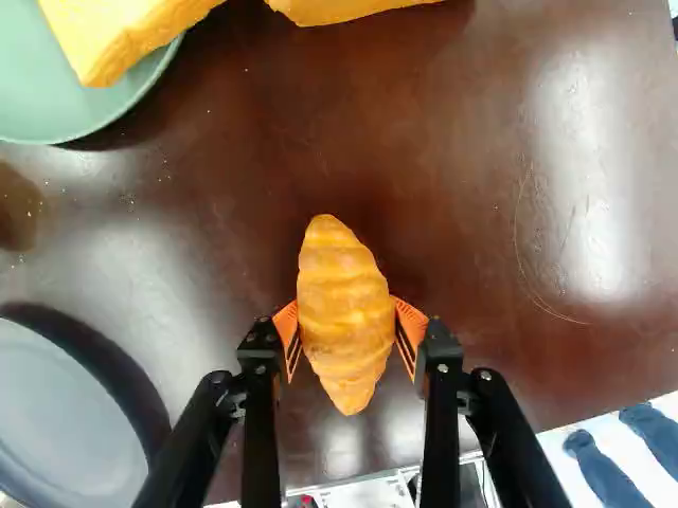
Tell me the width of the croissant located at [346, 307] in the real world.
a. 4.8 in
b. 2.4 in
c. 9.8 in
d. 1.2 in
b
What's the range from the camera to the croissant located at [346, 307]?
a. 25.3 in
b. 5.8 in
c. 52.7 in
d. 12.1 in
b
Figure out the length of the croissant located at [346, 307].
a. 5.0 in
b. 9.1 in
a
